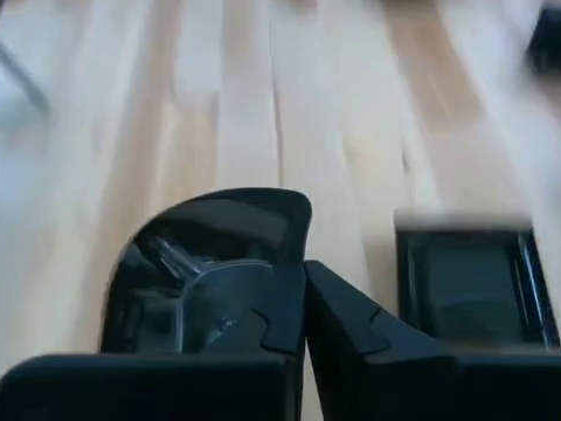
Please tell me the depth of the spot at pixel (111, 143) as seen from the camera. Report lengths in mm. 291 millimeters
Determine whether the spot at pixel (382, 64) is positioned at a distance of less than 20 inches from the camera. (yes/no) yes
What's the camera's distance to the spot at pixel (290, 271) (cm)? 9.6 centimeters
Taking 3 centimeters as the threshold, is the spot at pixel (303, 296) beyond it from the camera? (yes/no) yes
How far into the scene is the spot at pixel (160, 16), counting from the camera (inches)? 14.8 inches
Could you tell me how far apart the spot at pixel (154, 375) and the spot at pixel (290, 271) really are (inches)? 2.5 inches
